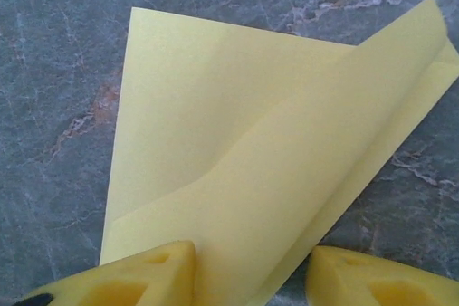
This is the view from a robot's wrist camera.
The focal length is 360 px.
**Please report the left/right offset of the yellow paper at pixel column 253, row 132 from the gripper.**
0.1 centimeters to the left, roughly.

**For alignment with the yellow paper, how much vertical motion in the tool frame does the gripper need?**
A correction of 3.1 centimeters up.

